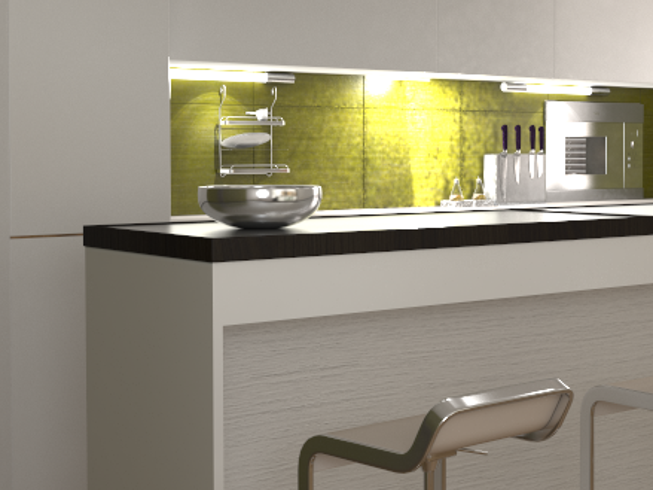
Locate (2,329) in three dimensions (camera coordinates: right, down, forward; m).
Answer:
(-0.97, 0.25, 4.11)

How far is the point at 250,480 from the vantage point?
3.29 meters

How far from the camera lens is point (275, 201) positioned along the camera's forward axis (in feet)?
10.7

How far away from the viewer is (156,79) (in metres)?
4.35

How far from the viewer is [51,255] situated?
4.19 metres

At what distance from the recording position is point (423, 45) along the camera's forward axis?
513cm

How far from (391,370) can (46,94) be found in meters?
1.44

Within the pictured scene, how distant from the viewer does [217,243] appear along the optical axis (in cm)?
295

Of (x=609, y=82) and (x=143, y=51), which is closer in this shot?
(x=143, y=51)

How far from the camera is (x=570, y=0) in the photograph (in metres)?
5.57

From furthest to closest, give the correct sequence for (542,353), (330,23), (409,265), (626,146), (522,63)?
(626,146)
(522,63)
(330,23)
(542,353)
(409,265)

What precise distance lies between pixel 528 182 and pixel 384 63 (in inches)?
41.7

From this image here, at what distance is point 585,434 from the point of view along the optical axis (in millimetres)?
3318

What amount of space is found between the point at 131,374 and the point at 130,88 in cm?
130

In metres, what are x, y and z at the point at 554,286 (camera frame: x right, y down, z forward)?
(0.62, 0.11, 3.55)

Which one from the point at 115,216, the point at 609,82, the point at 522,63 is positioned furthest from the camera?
the point at 609,82

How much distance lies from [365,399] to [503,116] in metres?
2.64

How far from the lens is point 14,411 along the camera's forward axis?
4.15 metres

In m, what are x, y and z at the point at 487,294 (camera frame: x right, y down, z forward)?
(0.42, 0.13, 3.42)

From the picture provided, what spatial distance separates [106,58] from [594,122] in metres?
2.72

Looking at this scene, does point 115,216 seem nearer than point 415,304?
No

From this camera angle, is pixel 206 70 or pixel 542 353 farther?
pixel 206 70

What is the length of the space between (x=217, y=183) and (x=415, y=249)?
1887 mm
